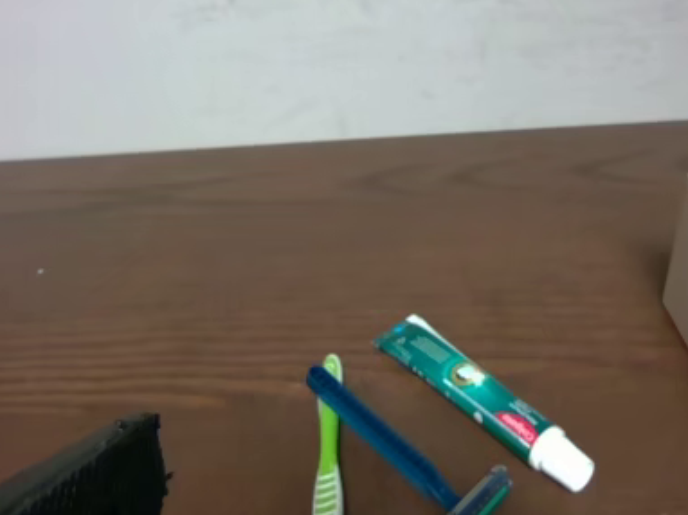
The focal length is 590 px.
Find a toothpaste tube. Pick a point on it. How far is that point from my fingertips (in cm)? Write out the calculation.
Where the fingertips would meet: at (425, 438), depth ≈ 9.5 cm
Toothpaste tube: at (413, 341), depth ≈ 33.3 cm
Forward = object depth − fingertip depth = 33.3 − 9.5 = 23.8 cm
Right of the fingertips ≈ -0.9 cm
Down from the fingertips ≈ 2.9 cm
Distance = √(forward² + right² + down²) = √(23.8² + (-0.9)² + 2.9²) = 24.0 cm
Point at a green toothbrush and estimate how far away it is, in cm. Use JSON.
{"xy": [328, 481], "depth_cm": 25.5}
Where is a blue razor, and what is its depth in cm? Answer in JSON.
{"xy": [469, 508], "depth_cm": 24.7}
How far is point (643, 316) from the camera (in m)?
0.364
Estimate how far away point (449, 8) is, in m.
0.547
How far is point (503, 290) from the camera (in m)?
0.391
